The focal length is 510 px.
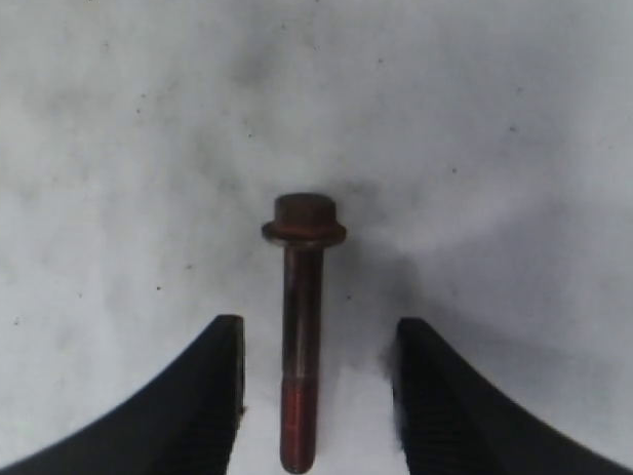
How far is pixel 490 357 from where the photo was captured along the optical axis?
123 millimetres

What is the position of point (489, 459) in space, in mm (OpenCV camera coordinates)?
(22, 28, 67)

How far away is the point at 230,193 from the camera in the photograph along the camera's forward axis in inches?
5.31

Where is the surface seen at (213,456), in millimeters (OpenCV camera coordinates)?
(-19, 41, 98)

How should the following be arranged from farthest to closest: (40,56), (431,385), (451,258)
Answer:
(40,56) → (451,258) → (431,385)

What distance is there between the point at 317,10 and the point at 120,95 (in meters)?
0.060

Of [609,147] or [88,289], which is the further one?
[88,289]

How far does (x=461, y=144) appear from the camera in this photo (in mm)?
116

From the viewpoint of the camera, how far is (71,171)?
14.9cm

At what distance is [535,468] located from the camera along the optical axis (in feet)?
0.212

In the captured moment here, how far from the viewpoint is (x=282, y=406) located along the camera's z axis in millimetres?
138

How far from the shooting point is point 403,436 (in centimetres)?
11.4

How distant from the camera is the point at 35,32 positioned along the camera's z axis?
14.3 centimetres

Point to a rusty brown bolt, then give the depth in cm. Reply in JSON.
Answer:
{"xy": [301, 345], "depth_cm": 12.9}

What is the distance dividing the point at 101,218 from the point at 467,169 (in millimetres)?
103

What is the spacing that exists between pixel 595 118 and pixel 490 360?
59 mm

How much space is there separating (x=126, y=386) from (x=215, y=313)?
0.041 m

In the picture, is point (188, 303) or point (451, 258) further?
point (188, 303)
